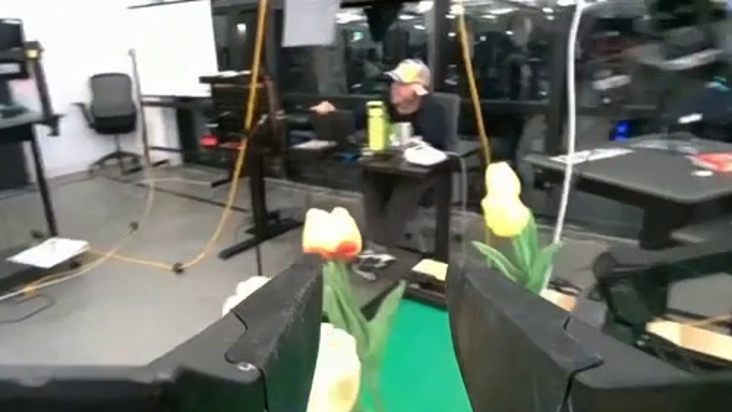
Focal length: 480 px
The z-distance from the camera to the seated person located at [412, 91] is two hundred thirty-five centimetres.
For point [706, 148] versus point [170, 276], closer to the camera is point [706, 148].
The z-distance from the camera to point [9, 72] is two hundred thirty-six centimetres.
